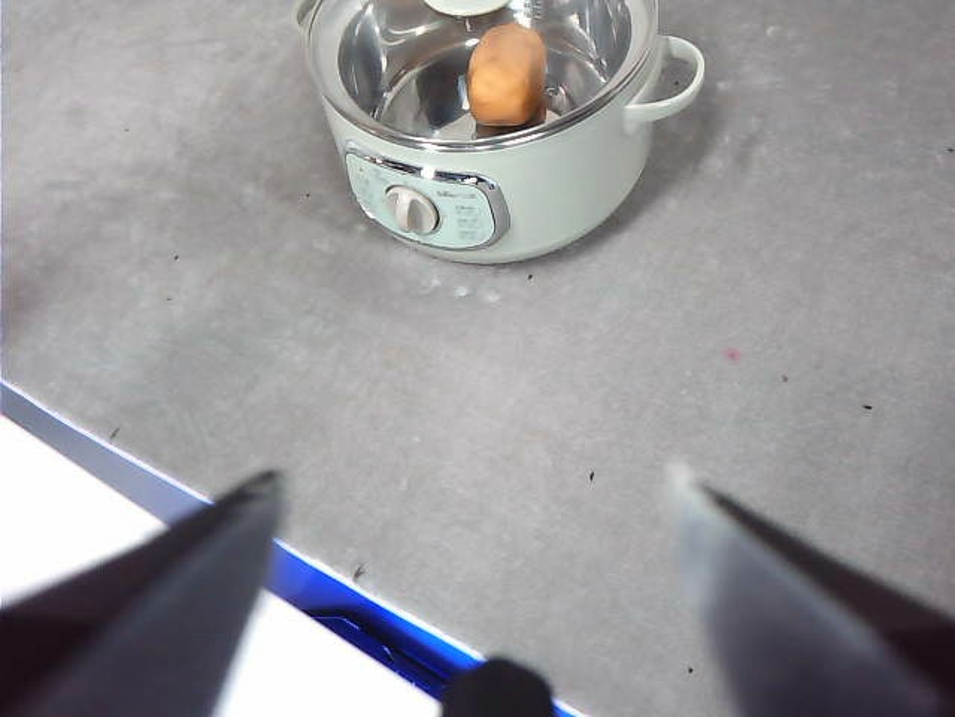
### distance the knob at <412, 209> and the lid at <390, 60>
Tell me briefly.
Straight line: 16.7 centimetres.

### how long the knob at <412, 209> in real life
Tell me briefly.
Looks like 3.7 centimetres.

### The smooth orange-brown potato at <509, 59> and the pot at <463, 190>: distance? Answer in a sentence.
I'd say 13.1 centimetres.

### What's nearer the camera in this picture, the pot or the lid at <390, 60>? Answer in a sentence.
The pot sits closer.

